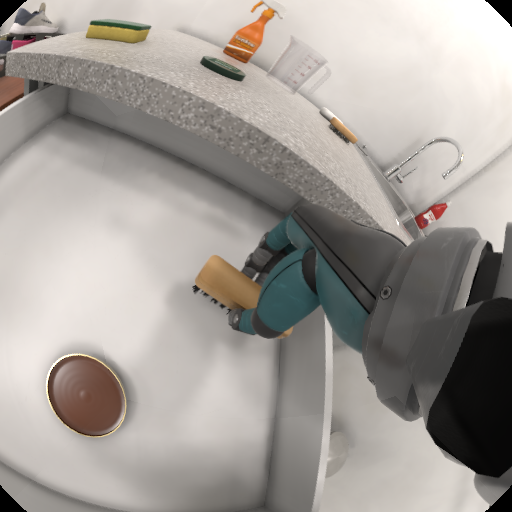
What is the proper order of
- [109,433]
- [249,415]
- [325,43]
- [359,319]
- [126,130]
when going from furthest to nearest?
1. [325,43]
2. [126,130]
3. [249,415]
4. [109,433]
5. [359,319]

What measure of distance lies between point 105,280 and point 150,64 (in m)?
0.239

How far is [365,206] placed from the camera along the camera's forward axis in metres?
0.246

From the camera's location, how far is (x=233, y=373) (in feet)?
0.669

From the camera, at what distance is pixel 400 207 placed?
781 mm

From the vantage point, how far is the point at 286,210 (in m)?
0.391

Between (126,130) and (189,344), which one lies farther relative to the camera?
(126,130)

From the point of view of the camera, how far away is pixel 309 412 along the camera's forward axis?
16.7cm

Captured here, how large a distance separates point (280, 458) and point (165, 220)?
1.070 ft

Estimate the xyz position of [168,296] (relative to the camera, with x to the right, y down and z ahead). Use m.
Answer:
(-0.094, 0.043, 0.205)

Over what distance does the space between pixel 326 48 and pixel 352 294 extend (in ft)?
2.657

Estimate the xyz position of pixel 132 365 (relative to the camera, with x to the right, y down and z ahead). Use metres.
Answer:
(-0.116, 0.103, 0.151)

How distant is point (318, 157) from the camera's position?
226 millimetres

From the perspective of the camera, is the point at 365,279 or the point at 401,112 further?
the point at 401,112

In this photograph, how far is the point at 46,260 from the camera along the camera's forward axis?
13.6 centimetres

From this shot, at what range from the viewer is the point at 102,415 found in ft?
0.332

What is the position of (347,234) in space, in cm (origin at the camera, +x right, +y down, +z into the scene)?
(3.5, -0.8, 7.4)

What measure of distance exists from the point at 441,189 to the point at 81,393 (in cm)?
140.0

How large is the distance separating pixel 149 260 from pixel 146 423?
0.172m

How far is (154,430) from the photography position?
12.9 cm

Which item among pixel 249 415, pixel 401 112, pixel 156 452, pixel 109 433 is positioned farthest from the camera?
pixel 401 112

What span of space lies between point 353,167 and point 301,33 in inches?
21.92
